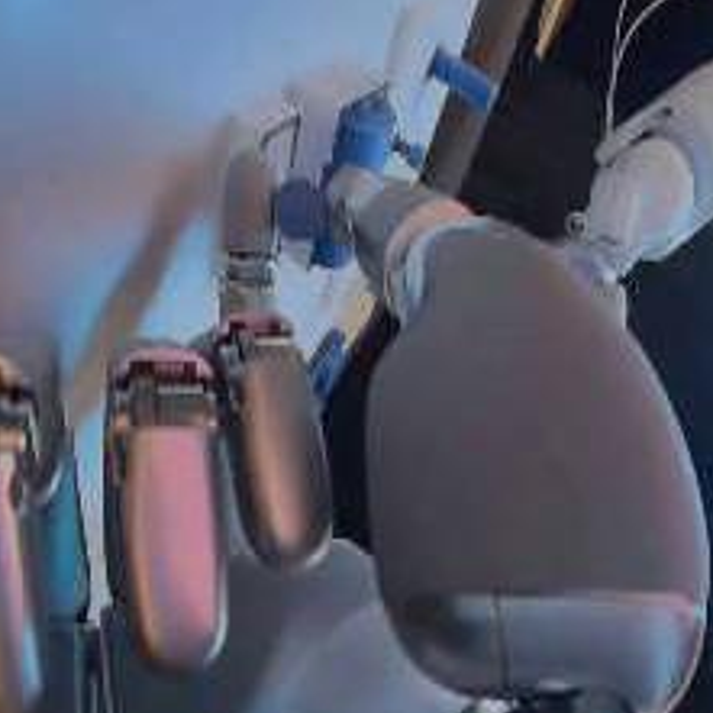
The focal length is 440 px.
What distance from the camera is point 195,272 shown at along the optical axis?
143 millimetres

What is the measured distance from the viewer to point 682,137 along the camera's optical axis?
331mm

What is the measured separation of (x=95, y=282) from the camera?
0.101 m

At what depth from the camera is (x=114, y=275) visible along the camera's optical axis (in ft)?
0.352

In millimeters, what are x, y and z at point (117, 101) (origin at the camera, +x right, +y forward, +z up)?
(-52, 79, 44)

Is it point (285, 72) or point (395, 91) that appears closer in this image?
point (285, 72)

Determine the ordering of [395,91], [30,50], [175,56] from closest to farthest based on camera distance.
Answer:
[30,50] < [175,56] < [395,91]

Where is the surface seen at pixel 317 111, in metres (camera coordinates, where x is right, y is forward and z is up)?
(-0.012, 0.133, 0.064)

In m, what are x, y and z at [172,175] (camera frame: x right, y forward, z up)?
(-0.050, 0.108, 0.039)

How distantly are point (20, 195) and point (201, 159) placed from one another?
0.184 feet

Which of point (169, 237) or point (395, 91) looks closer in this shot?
point (169, 237)

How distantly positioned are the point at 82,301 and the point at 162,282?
1.24 inches

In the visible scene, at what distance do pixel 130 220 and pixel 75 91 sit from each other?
0.037m

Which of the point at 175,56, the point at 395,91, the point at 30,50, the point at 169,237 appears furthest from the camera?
the point at 395,91

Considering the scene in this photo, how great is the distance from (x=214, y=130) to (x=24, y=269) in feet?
0.203

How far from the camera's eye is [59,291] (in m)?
0.091

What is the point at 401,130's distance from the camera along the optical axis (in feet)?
0.818

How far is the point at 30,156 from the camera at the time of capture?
67 millimetres

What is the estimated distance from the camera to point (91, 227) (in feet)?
0.299

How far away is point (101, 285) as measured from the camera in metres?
0.104

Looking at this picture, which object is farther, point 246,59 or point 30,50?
point 246,59

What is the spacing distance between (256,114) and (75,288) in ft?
0.225
